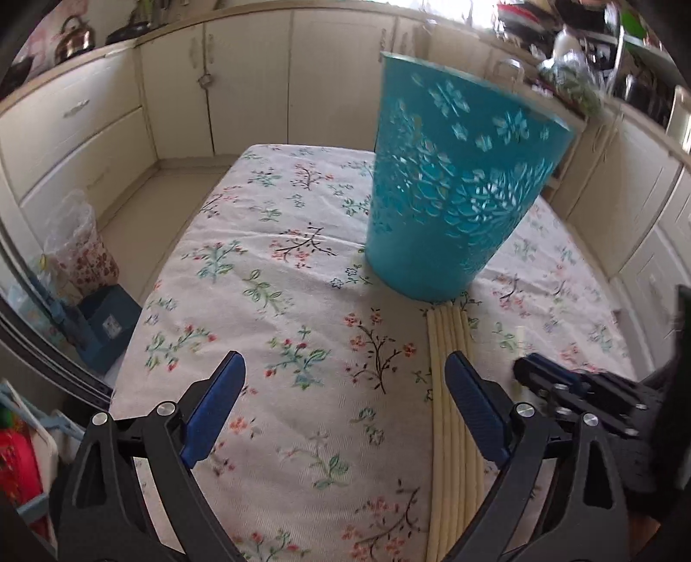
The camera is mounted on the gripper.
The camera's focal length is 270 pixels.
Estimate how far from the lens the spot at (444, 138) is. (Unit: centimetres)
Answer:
10 centimetres
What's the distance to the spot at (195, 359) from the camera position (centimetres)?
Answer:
15 centimetres
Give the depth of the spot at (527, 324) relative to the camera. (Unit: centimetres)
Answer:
19 centimetres
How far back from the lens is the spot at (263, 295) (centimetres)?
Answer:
19 centimetres
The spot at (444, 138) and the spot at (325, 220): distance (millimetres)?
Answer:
157 millimetres
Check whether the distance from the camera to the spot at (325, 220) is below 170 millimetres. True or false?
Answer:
false
